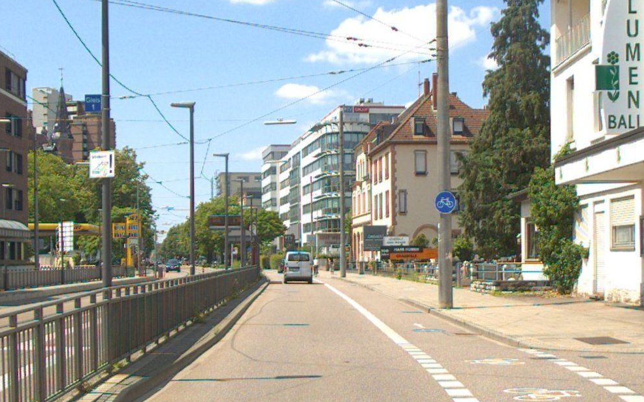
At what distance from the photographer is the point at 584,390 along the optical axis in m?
11.2

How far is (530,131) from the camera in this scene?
55316 mm

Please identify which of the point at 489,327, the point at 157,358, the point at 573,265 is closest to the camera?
the point at 157,358

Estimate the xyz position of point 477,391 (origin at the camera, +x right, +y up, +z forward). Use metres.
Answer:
(1.71, -1.99, 11.50)

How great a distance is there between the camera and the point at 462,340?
63.6 feet

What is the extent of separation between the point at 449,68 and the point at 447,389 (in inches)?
768

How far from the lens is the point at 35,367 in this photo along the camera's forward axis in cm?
897

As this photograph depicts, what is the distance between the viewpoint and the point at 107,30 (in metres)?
12.9

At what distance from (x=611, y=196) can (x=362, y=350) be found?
14.9m

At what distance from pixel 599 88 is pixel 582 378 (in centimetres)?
1482

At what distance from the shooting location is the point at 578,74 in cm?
3283

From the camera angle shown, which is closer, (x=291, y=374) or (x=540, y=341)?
(x=291, y=374)

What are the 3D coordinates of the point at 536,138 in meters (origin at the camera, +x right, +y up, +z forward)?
(11.13, 3.11, 54.80)

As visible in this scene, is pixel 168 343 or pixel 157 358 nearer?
pixel 157 358

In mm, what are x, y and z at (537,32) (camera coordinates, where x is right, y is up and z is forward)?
(11480, 8548, 56615)

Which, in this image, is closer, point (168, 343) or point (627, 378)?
point (627, 378)

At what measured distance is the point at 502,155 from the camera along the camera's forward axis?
179 ft

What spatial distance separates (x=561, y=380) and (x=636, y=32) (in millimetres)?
15795

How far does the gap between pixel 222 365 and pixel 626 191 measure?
54.6 ft

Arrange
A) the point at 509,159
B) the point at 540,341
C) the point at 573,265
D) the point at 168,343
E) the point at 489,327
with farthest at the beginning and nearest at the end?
the point at 509,159 > the point at 573,265 > the point at 489,327 > the point at 540,341 > the point at 168,343

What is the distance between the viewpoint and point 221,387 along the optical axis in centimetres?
1199

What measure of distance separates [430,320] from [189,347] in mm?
10805

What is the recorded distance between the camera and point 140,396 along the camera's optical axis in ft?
36.1
